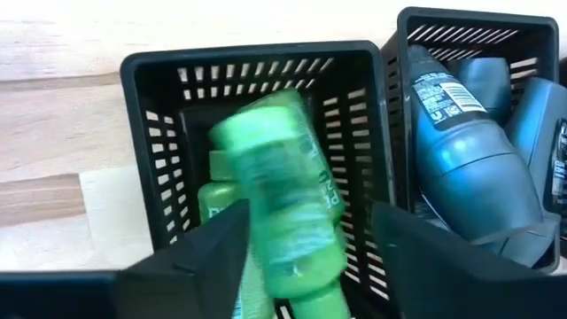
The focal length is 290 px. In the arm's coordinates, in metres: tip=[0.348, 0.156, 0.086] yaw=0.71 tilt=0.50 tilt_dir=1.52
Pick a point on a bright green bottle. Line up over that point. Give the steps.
Bright green bottle: at (283, 204)
Where the gripper would land: (280, 200)
Gap right in the picture: about 0.002 m
Gap up in the picture: about -0.003 m
Picture right, in the arm's axes = (cos(yaw), sin(yaw)) = (cos(0.71), sin(0.71)) = (0.758, 0.652)
Picture up, in the arm's axes = (-sin(yaw), cos(yaw)) = (-0.652, 0.758)
Move = gap right * picture right + gap up * picture up = 0.002 * (0.758, 0.652) + (-0.003) * (-0.652, 0.758) = (0.003, -0.001) m
Target = tip + move = (0.348, 0.156) + (0.003, -0.001) = (0.351, 0.155) m
Distance to move = sqrt(0.003^2 + (-0.001)^2) = 0.003 m
Lined up to begin with (within 0.02 m)? 0.003 < 0.02, so yes
